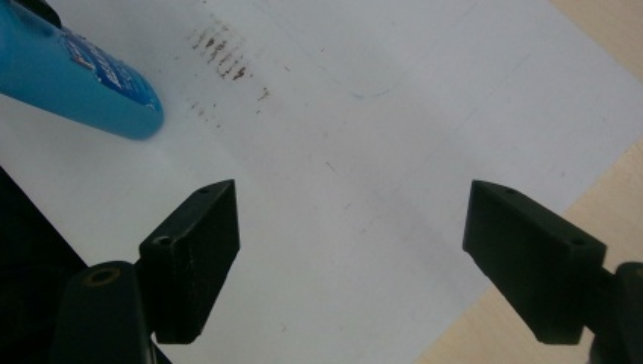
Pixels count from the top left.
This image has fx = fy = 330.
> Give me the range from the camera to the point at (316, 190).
approximately 31.4 centimetres
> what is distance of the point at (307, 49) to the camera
approximately 32.6 centimetres
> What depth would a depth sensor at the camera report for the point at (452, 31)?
approximately 32.1 centimetres
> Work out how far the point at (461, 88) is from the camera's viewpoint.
approximately 31.5 centimetres
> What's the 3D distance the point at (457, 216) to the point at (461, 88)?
approximately 12.2 centimetres
